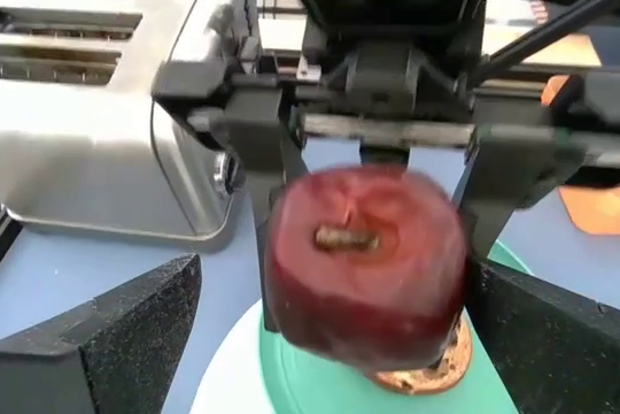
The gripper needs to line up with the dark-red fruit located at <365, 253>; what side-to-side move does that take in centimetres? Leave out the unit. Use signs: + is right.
+0.7
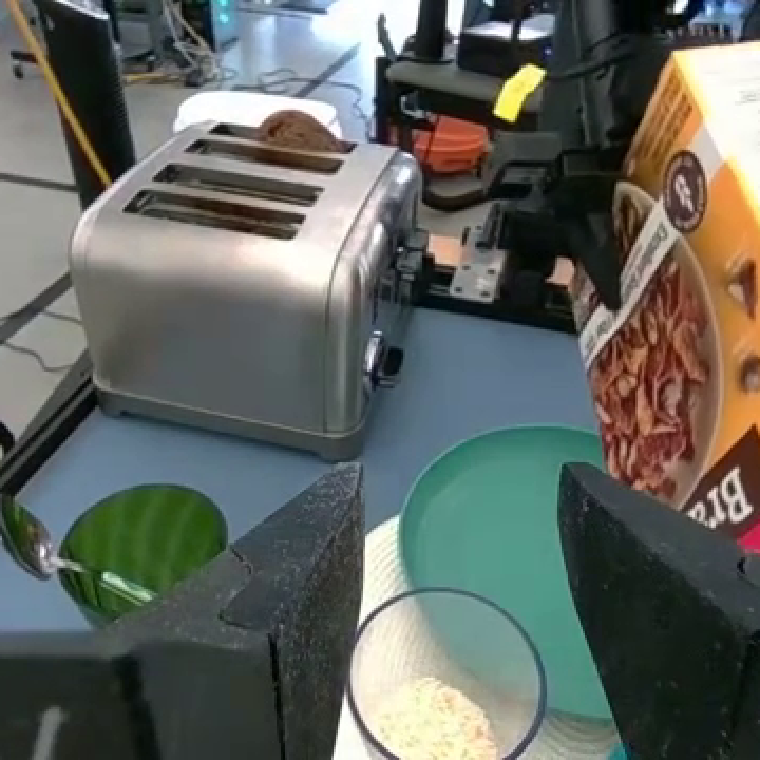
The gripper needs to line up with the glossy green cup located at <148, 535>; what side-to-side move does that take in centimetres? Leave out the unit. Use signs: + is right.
-16.2
